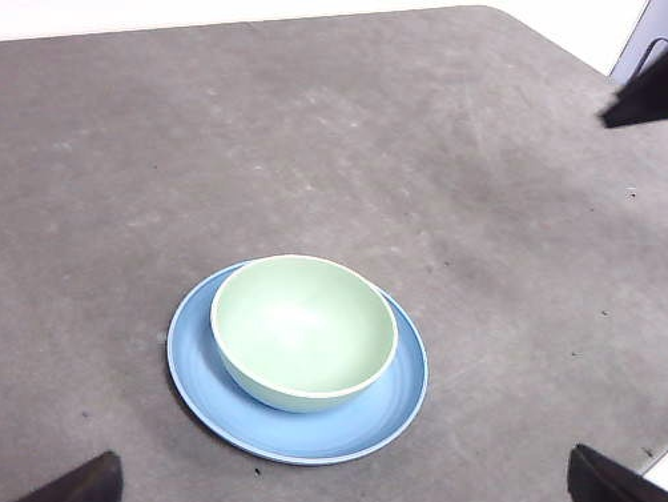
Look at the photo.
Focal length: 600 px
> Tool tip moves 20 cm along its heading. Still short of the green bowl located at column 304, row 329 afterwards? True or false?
True
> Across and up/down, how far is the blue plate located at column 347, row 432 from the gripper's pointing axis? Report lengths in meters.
left: 0.001, then down: 0.161
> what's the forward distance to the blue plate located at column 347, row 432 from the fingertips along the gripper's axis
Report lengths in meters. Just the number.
0.282
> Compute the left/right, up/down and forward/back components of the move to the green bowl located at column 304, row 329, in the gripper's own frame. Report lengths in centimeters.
left: 3.8, then down: 11.1, then forward: 36.0
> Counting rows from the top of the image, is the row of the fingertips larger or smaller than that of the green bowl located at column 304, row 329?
Larger
